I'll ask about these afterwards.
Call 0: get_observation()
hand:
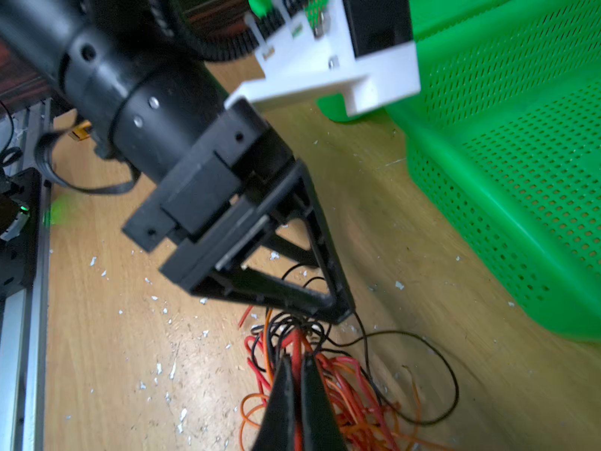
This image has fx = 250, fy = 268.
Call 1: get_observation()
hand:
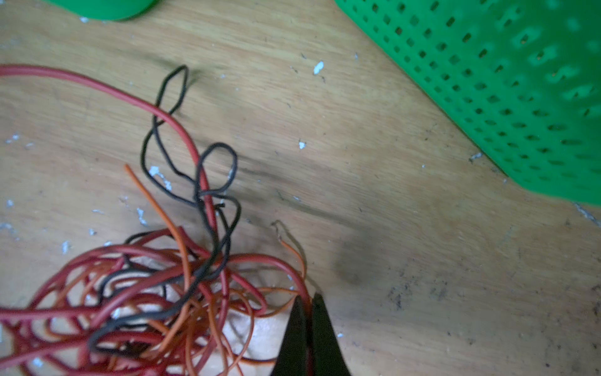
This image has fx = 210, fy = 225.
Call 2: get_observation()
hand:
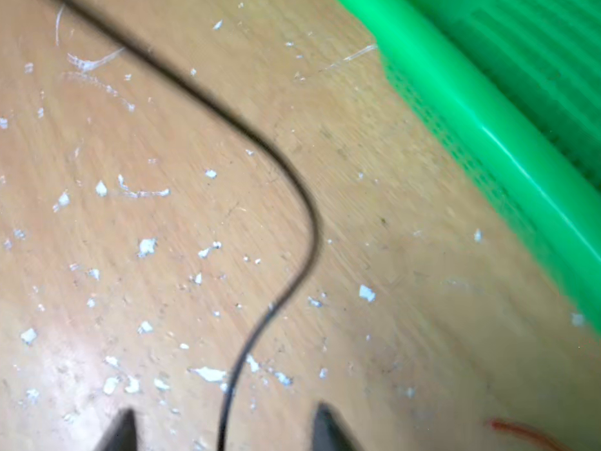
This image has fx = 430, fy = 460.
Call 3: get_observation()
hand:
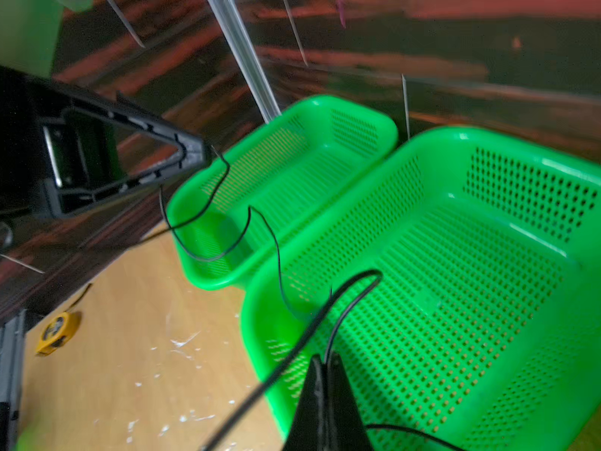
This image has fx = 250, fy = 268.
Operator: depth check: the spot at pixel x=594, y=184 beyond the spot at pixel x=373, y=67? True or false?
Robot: false
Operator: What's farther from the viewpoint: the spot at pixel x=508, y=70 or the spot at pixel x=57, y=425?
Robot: spot at pixel x=57, y=425
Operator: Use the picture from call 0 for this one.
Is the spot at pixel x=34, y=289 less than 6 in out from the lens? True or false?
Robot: false
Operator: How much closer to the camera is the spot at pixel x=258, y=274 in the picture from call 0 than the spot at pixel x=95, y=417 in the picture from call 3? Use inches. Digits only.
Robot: 11.0
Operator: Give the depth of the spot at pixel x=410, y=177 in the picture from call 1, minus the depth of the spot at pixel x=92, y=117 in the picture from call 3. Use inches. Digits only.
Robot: -0.9
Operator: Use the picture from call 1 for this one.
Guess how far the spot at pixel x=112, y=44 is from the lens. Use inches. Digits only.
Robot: 4.8
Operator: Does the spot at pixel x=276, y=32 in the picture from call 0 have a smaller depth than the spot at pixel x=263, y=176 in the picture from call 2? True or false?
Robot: true
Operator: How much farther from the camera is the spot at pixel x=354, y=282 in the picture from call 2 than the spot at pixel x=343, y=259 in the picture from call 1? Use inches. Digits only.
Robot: 3.7
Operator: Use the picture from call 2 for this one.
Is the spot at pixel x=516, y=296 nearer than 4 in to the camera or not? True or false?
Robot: false
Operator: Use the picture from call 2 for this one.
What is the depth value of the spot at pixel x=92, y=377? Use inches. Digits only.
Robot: 8.4
